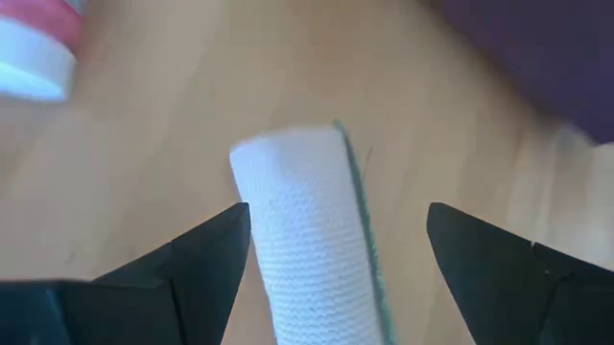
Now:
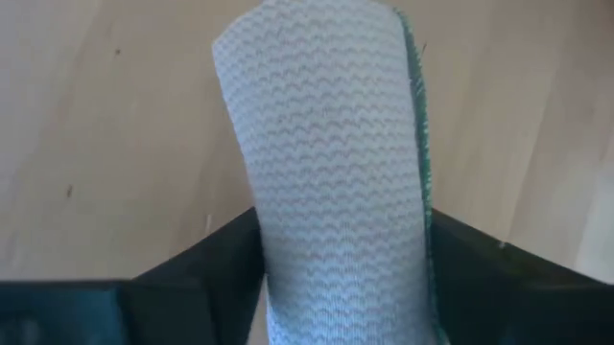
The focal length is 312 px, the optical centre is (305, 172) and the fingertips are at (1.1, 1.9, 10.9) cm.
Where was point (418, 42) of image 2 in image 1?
[362, 148]
